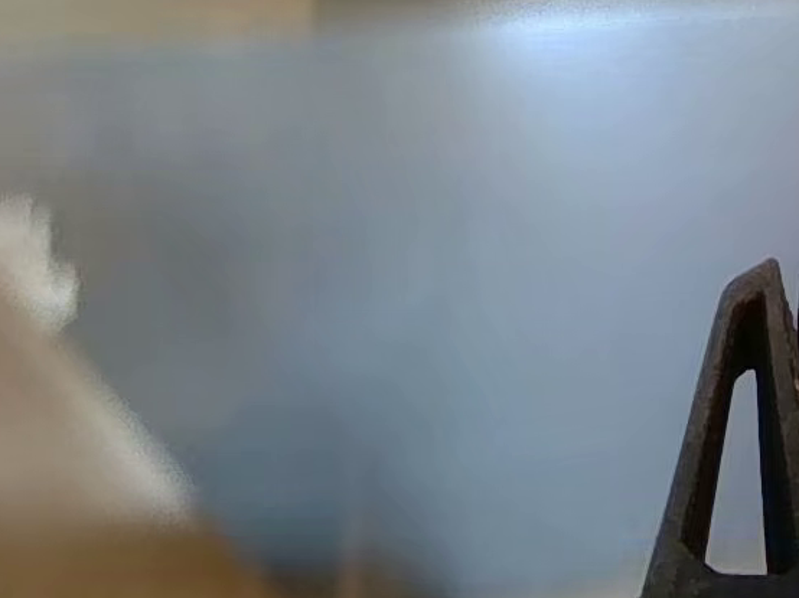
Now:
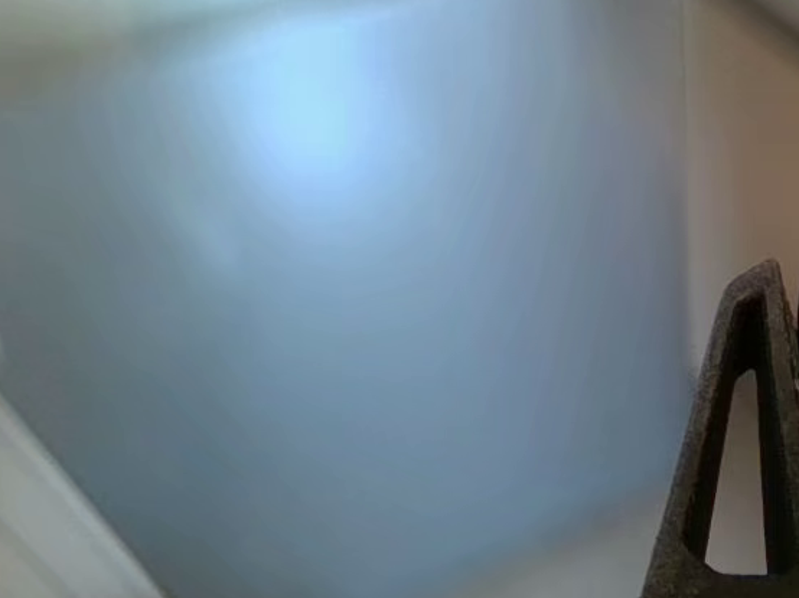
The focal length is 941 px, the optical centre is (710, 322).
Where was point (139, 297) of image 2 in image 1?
[264, 279]
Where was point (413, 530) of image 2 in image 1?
[514, 524]
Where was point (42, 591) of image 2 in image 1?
[124, 478]
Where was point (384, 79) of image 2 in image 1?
[630, 101]
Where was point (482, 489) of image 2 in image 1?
[600, 503]
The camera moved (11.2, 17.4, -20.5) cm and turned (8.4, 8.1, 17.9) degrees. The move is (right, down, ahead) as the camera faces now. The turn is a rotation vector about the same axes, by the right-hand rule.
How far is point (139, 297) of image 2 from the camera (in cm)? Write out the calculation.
Match in image 1: (264, 279)
Lens distortion: small
With the camera's turn undone = (264, 279) rotated by (-8.4, -8.1, -17.9) degrees = (113, 593)
Parallax in y = 593 − 297 = 296 px
Pixels from centre = 593 − 322 = 271 px
Depth = (focal length × move down − pixels from centre × move ahead) ÷ parallax = (941 × 17.4 − 271 × (-20.5)) ÷ 296 = (16373.4 − (-5555.5)) ÷ 296 = 21928.9 ÷ 296 = 74.1 cm
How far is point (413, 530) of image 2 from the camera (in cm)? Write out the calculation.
Match in image 1: (514, 524)
Lens distortion: small
With the camera's turn undone = (514, 524) rotated by (-8.4, -8.1, -17.9) degrees = (460, 760)
Parallax in y = 760 − 530 = 230 px
Pixels from centre = 760 − 322 = 438 px
Depth = (focal length × move down − pixels from centre × move ahead) ÷ parallax = (941 × 17.4 − 438 × (-20.5)) ÷ 230 = (16373.4 − (-8979)) ÷ 230 = 25352.4 ÷ 230 = 110.2 cm
